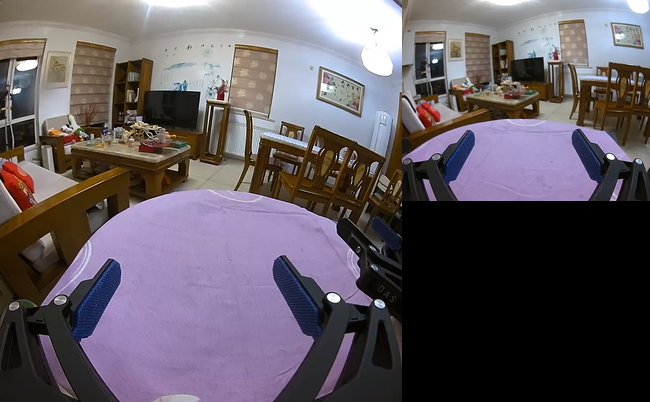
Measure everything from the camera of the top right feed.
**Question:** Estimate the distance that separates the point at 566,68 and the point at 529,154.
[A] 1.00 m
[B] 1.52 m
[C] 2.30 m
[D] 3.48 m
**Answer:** D

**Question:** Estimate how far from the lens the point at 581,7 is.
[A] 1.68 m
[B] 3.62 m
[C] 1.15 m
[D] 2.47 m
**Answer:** D

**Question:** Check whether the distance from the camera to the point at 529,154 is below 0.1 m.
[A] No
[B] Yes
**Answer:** A

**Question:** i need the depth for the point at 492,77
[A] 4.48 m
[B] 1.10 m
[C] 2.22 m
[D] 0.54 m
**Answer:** A

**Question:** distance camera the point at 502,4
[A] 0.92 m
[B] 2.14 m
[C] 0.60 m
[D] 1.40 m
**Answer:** B

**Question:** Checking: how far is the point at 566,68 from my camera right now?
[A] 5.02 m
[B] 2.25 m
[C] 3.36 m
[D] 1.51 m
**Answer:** C

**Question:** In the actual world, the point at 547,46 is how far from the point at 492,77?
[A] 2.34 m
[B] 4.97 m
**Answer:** A

